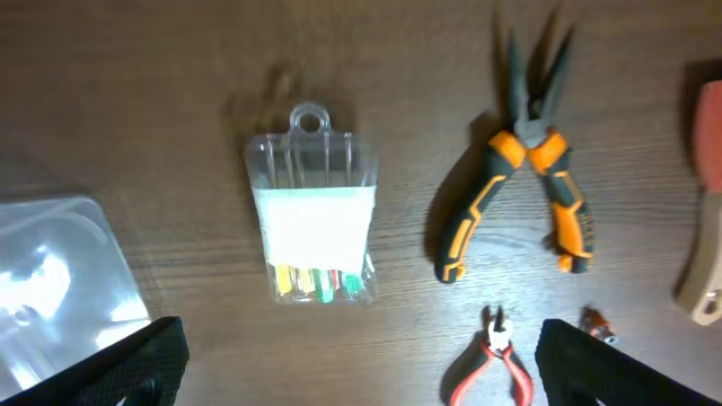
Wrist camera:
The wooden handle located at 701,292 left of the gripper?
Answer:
no
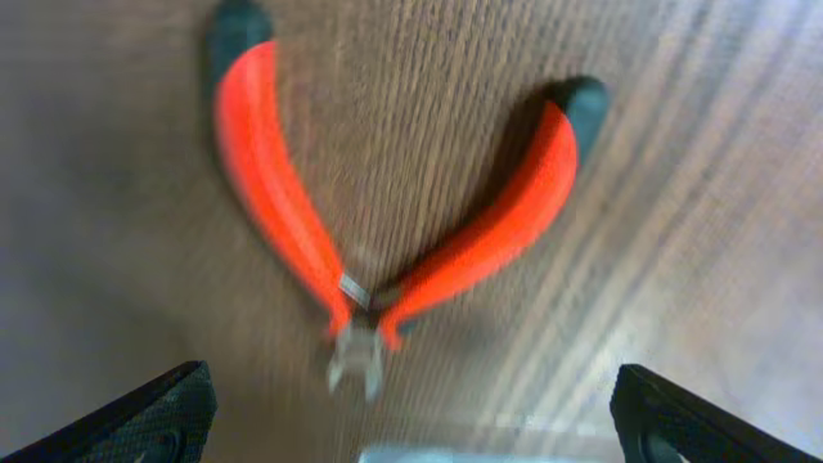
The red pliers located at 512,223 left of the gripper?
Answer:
no
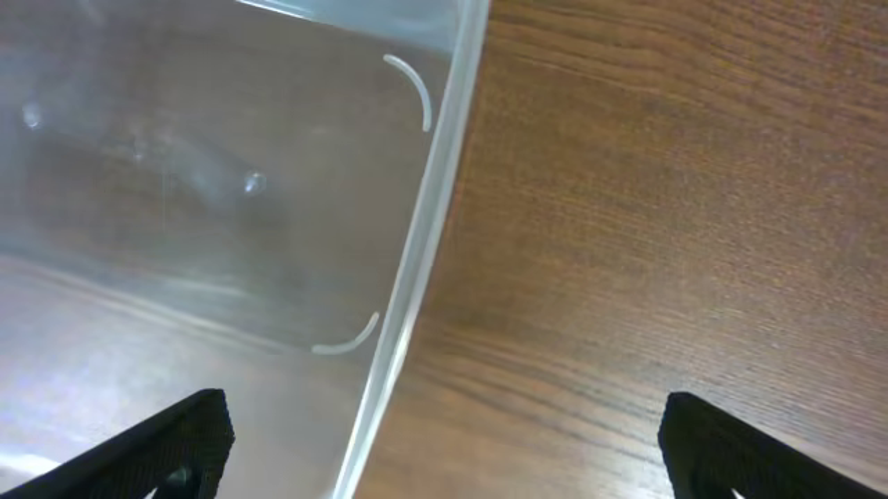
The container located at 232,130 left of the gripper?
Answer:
yes
